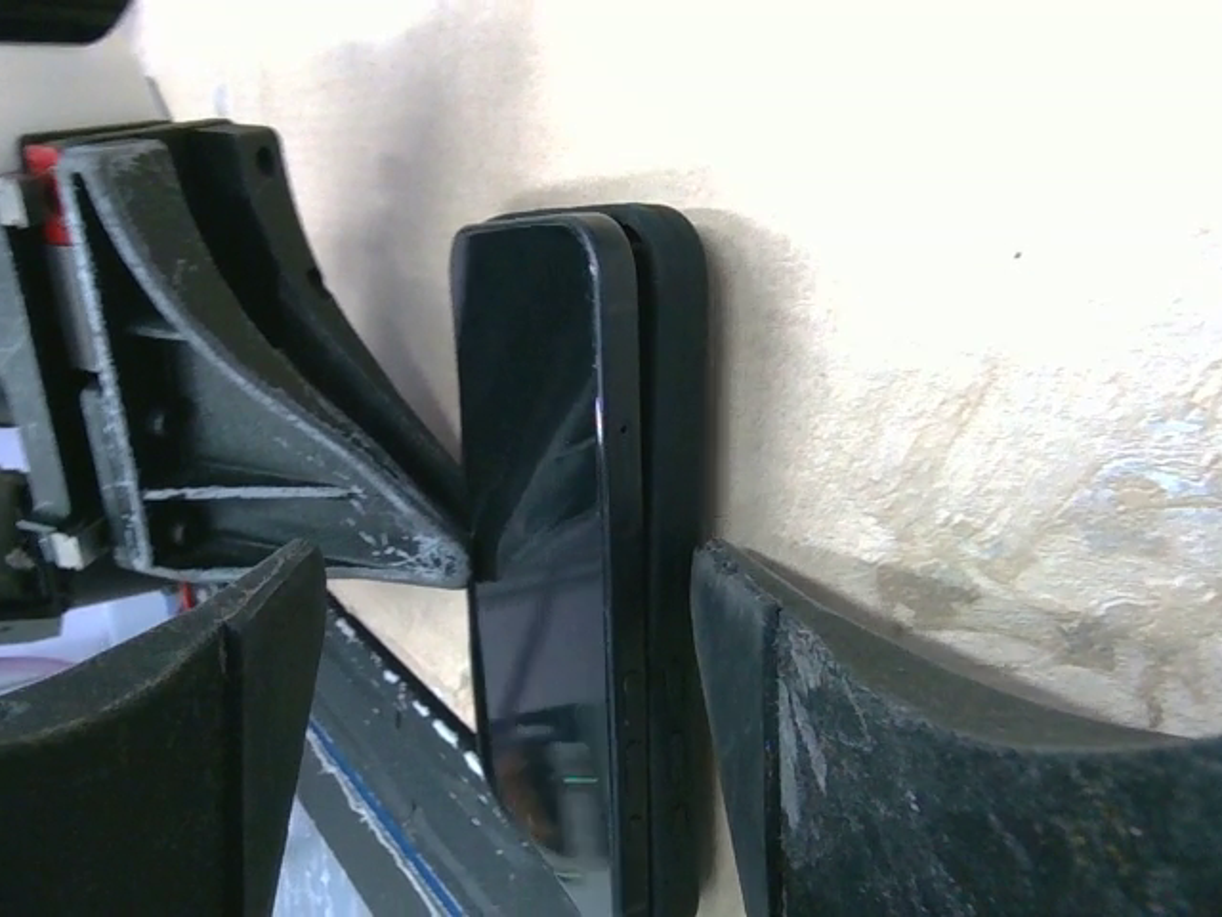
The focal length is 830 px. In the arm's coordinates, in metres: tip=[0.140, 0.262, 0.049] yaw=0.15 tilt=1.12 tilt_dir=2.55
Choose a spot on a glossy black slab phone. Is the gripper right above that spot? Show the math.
Glossy black slab phone: at (548, 285)
Where the gripper would land: (572, 542)
Gap right in the image ~ -0.003 m
Gap up in the image ~ 0.048 m
Image right, in the arm's axes = (cos(yaw), sin(yaw)) = (cos(0.15), sin(0.15)) = (0.989, 0.149)
Image up, in the arm's axes = (-sin(yaw), cos(yaw)) = (-0.149, 0.989)
Move = gap right * image right + gap up * image up = -0.003 * (0.989, 0.149) + 0.048 * (-0.149, 0.989) = (-0.010, 0.047) m
Target = tip + move = (0.140, 0.262) + (-0.010, 0.047) = (0.130, 0.309) m
Distance to move = sqrt((-0.010)**2 + 0.047**2) = 0.048 m
Lined up (within 0.02 m)? 0.048 >= 0.02, so no
